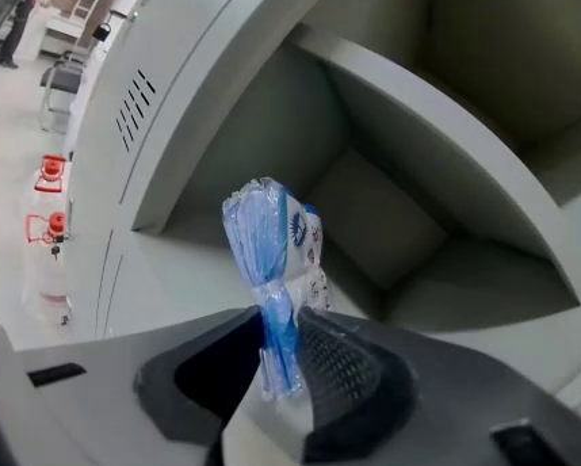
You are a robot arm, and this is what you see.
1. how far away is the point at (386, 207) from the camera in this shot
Report lengths in inches.
16.6 inches
2. In the actual world, the point at (218, 256) is how far from the point at (115, 198) in inches?
4.5 inches
3. Would you say the point at (115, 198) lies more than 2.9 inches from where the camera is? Answer yes or no.
yes
4. Of the point at (337, 167) and the point at (161, 226), which has the smaller depth?
the point at (161, 226)
